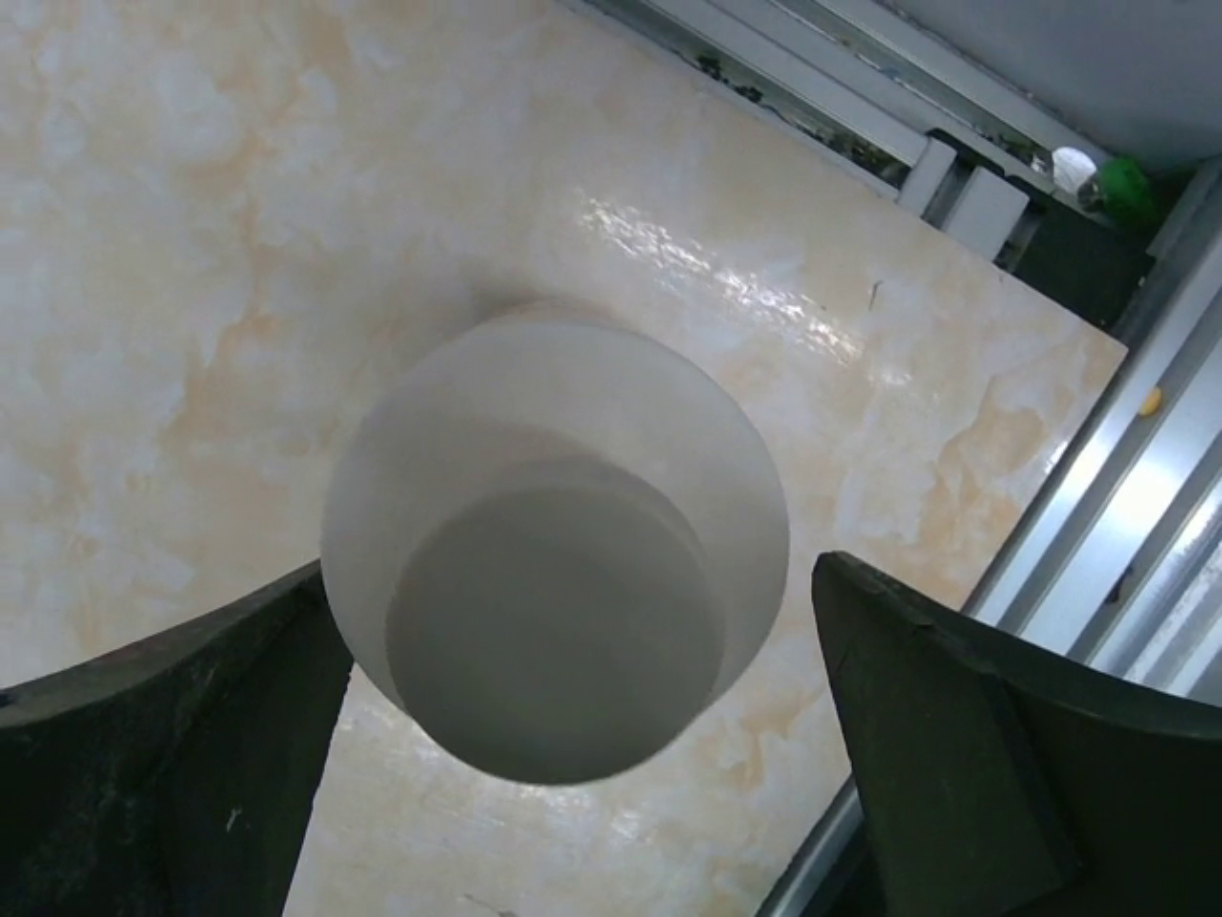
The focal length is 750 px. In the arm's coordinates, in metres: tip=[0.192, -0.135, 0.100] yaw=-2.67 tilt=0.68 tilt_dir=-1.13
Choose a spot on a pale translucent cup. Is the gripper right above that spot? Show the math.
Pale translucent cup: pixel (554, 478)
Spot straight below the gripper: (592, 566)
Error right in the image ≈ -0.005 m
Error up in the image ≈ 0.032 m
Image right, in the arm's axes = (cos(yaw), sin(yaw)) = (cos(-2.67), sin(-2.67)) = (-0.891, -0.454)
Image up, in the arm's axes = (-sin(yaw), cos(yaw)) = (0.454, -0.891)
Move = error right · image right + error up · image up = -0.005 · (-0.891, -0.454) + 0.032 · (0.454, -0.891) = (0.019, -0.026) m
New position = tip + move = (0.192, -0.135) + (0.019, -0.026) = (0.211, -0.161) m
Length of the move = √(0.019² + (-0.026)²) = 0.032 m
Lined up (within 0.02 m)? 0.032 ≥ 0.02, so no
